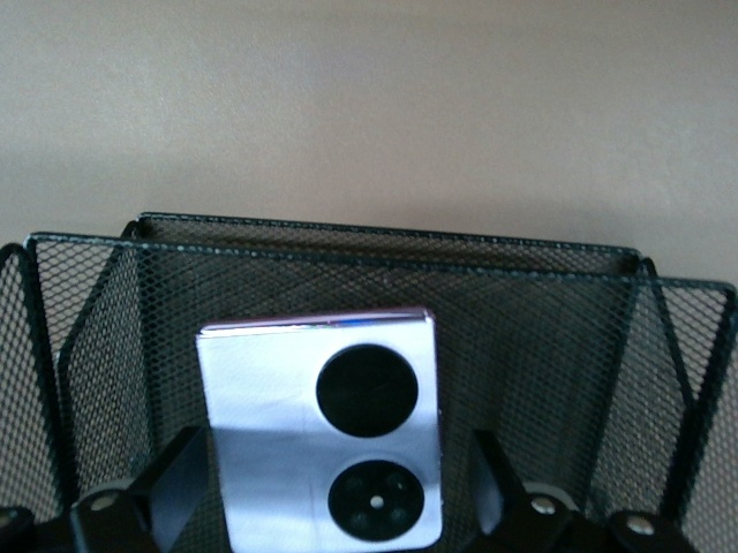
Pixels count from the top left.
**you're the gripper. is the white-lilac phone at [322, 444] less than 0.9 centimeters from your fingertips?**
no

